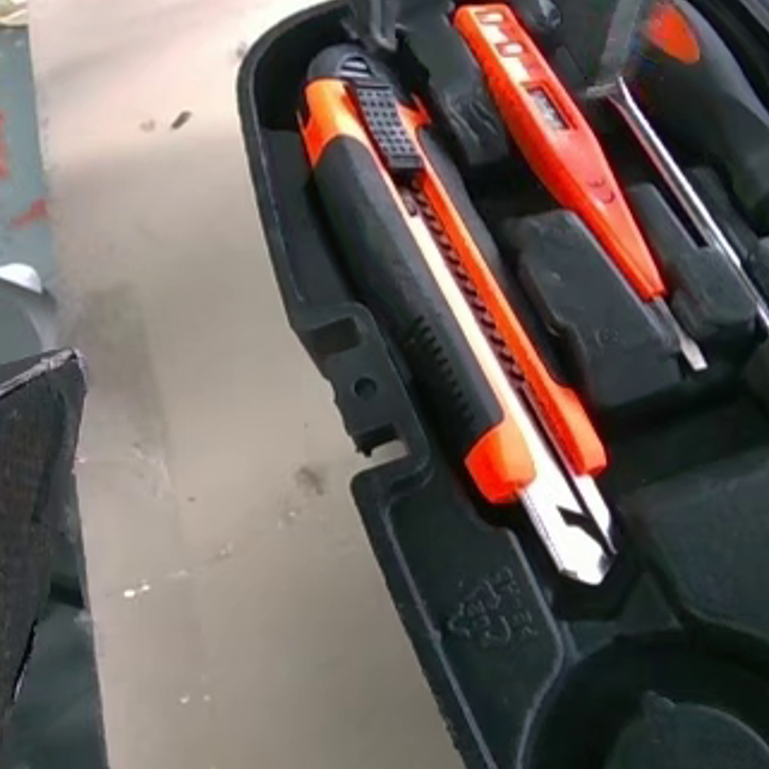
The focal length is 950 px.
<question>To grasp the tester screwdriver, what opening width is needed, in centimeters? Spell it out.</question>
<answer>two centimetres</answer>
